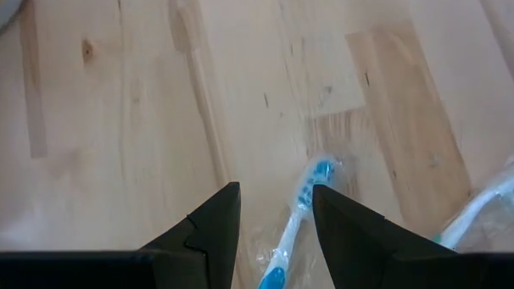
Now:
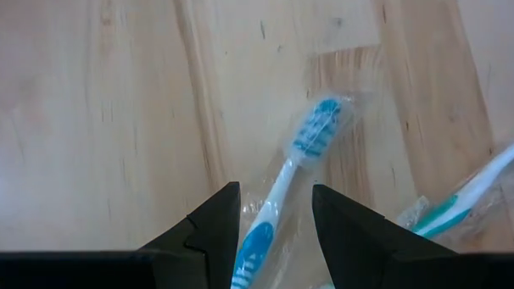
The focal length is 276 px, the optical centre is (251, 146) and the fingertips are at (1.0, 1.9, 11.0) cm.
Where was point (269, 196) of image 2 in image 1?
[280, 246]
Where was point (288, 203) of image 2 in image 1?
[296, 250]
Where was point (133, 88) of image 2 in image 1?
[160, 154]
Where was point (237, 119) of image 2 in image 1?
[249, 179]
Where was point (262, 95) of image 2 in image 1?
[269, 157]
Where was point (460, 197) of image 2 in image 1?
[444, 237]
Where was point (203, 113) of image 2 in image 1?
[220, 175]
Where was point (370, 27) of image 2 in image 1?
[356, 92]
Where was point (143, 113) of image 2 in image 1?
[169, 175]
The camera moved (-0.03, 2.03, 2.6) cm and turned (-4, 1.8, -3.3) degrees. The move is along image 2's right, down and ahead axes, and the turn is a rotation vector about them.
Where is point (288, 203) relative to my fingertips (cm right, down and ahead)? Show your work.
Match in image 1: (296, 250)
Lens distortion: small
Corrected for the turn = (296, 250) rotated by (4, -1.8, 3.3) degrees = (281, 230)
Parallax in y = 230 - 203 = 27 px
Pixels from centre = 230 - 146 = 84 px
Depth = (focal length * move down - pixels from centre * move ahead) / parallax = (276 * 2.03 - 84 * 2.6) / 27 = (560.28 - 218.4) / 27 = 341.88 / 27 = 12.7 cm
Right of the camera = (x - centre x) * depth / focal length = (288 - 251) * 12.7 / 276 = 1.7 cm
Down from the camera = (y - centre y) * depth / focal length = (203 - 146) * 12.7 / 276 = 2.6 cm
Offset = (right, down, depth) - fingertips = (1.7, 2.6, 12.7) - (1.0, 1.9, 11.0) = (0.7, 0.7, 1.7) cm
Between the fingers? maybe
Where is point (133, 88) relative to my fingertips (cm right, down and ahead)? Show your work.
Match in image 1: (160, 154)
Lens distortion: small
Corrected for the turn = (160, 154) rotated by (4, -1.8, 3.3) degrees = (150, 129)
Parallax in y = 129 - 88 = 41 px
Pixels from centre = 129 - 146 = -17 px
Depth = (focal length * move down - pixels from centre * move ahead) / parallax = (276 * 2.03 - (-17) * 2.6) / 41 = (560.28 - (-44.2)) / 41 = 604.48 / 41 = 14.7 cm
Right of the camera = (x - centre x) * depth / focal length = (133 - 251) * 14.7 / 276 = -6.3 cm
Down from the camera = (y - centre y) * depth / focal length = (88 - 146) * 14.7 / 276 = -3.1 cm
Offset = (right, down, depth) - fingertips = (-6.3, -3.1, 14.7) - (1.0, 1.9, 11.0) = (-7.3, -5.0, 3.7) cm
Between the fingers? no
